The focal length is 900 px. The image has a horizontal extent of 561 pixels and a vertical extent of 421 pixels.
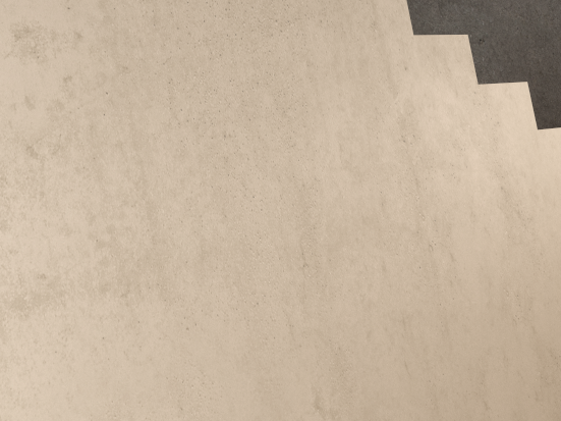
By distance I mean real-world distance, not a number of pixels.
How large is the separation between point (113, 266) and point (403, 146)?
106 centimetres

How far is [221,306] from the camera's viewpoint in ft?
8.14

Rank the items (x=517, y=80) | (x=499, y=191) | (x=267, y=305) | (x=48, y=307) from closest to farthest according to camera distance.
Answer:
(x=48, y=307), (x=267, y=305), (x=499, y=191), (x=517, y=80)

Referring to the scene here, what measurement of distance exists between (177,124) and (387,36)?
0.85 m

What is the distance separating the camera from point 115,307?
233cm

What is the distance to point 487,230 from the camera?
3038 millimetres

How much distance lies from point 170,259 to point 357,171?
0.70 metres

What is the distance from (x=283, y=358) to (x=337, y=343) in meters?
0.19

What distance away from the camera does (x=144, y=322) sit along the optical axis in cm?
236

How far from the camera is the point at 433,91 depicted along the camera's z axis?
3017mm

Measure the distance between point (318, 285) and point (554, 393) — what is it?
1020mm

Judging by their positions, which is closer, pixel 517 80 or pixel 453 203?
pixel 453 203

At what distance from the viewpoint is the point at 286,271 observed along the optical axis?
261 centimetres

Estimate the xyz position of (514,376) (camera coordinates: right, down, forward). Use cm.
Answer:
(78, 56, 299)

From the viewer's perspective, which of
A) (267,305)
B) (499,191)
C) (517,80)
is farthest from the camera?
(517,80)

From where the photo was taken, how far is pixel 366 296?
2735 mm

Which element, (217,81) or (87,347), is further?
(217,81)

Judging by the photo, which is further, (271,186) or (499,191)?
(499,191)

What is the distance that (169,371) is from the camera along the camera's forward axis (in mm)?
2374

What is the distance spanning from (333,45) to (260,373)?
105 centimetres

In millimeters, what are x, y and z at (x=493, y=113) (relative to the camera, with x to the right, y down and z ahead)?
(747, -340, 3147)

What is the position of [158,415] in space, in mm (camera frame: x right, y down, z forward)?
(-314, 528, 2337)

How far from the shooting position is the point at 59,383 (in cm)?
222
